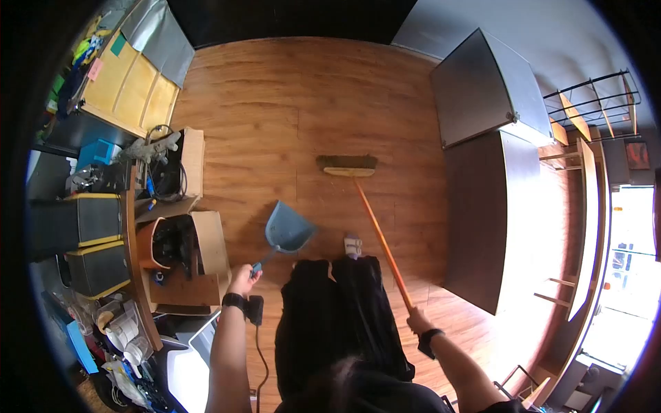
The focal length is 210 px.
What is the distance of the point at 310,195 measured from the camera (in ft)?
4.073

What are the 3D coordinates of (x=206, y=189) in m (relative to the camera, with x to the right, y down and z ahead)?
(-0.766, -0.109, 1.151)

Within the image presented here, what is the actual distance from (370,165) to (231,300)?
1086 millimetres

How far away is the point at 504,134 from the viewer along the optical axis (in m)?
0.799

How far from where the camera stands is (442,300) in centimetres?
130.1

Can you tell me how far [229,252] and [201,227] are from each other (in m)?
0.419

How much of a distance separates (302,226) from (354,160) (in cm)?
49.9

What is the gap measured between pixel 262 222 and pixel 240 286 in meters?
0.780

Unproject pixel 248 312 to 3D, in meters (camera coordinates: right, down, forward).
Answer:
(-0.190, 0.237, 0.411)

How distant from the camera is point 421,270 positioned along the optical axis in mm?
1289

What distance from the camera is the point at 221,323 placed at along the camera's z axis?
0.341 metres

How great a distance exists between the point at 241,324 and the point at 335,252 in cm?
86.0

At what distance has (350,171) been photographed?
121.9 cm

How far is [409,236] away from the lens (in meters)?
1.271

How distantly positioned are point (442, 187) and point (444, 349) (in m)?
1.151

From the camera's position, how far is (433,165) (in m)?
1.261

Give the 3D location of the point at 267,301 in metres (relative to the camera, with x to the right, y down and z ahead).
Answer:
(-0.404, 0.586, 1.190)

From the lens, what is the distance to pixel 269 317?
3.841 ft
